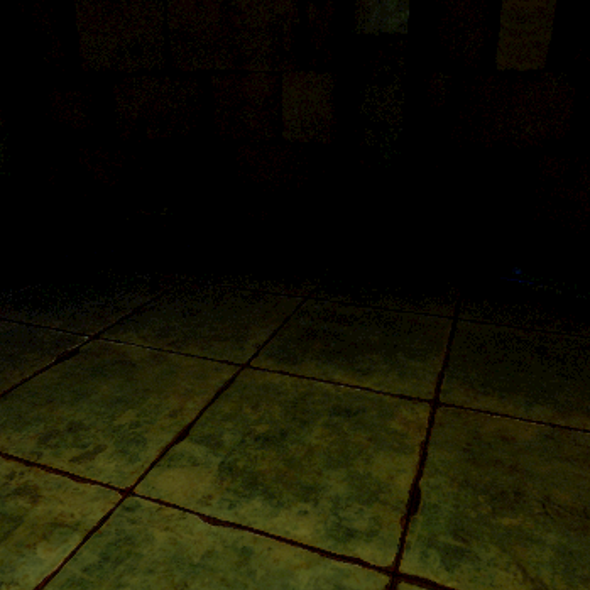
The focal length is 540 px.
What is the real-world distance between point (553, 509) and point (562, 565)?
0.91 feet

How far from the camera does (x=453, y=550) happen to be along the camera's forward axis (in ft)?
6.68

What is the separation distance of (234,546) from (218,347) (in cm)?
159

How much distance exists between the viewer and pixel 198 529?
2128mm

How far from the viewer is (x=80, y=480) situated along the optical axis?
238cm

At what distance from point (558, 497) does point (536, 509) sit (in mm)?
133

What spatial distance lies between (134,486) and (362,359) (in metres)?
1.55

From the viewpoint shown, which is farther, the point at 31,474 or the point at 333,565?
the point at 31,474

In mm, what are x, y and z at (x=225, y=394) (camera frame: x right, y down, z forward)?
(-386, 540, 2993)

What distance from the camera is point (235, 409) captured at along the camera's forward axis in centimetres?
286

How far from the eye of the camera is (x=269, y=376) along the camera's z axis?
3171 mm

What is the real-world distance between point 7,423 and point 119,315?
1.32 meters

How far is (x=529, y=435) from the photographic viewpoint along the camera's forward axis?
2651 millimetres

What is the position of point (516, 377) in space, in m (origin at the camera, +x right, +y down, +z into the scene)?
(1.27, 0.47, 3.14)

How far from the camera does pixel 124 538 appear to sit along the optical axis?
6.86 ft

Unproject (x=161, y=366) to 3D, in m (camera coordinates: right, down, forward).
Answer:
(-0.81, 0.42, 3.29)

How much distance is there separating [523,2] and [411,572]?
12.9 ft

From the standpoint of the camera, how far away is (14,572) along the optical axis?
6.42 feet

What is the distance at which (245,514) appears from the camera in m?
2.20
